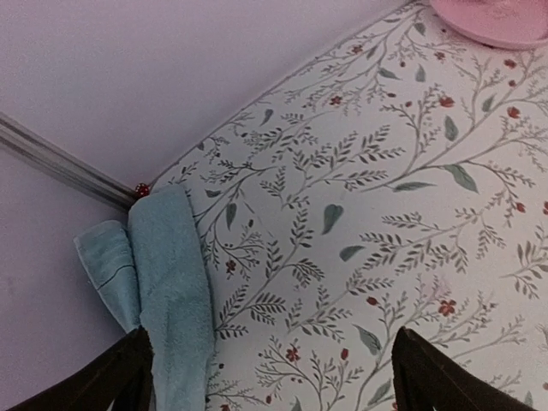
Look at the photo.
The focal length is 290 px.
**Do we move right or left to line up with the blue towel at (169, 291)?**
I'd say left.

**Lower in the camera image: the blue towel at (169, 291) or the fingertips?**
In the camera image, the fingertips appear lower than the blue towel at (169, 291).

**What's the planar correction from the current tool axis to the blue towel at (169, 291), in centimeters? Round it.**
Shift 11 centimeters to the left and 12 centimeters down.

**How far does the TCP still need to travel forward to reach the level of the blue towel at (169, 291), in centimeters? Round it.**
The blue towel at (169, 291): 15 centimeters.

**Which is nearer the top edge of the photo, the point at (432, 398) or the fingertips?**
The fingertips are nearer the top of the photo than the point at (432, 398).

